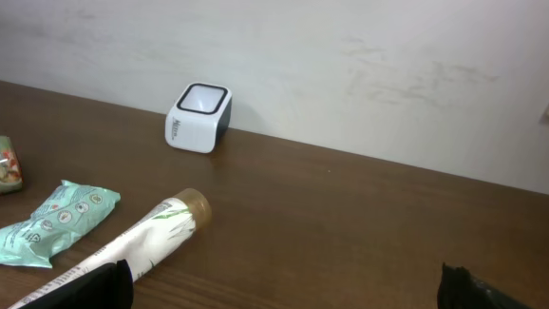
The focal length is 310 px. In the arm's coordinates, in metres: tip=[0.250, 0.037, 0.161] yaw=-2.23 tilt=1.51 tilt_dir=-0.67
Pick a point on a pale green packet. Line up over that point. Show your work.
Pale green packet: pixel (28, 241)
Where the gripper would land: below the image
Gap right in the image ≈ -0.184 m
Gap up in the image ≈ 0.117 m
Image right, in the arm's axes = (cos(yaw), sin(yaw)) = (cos(-2.23), sin(-2.23)) = (-0.612, -0.790)
Image up, in the arm's axes = (-sin(yaw), cos(yaw)) = (0.790, -0.612)
Move = gap right * image right + gap up * image up = -0.184 * (-0.612, -0.790) + 0.117 * (0.790, -0.612) = (0.205, 0.074) m
Goal = tip + move = (0.250, 0.037) + (0.205, 0.074) = (0.455, 0.111) m
Distance to move = sqrt(0.205^2 + 0.074^2) = 0.218 m
Already lined up (within 0.02 m)? 0.218 >= 0.02, so no
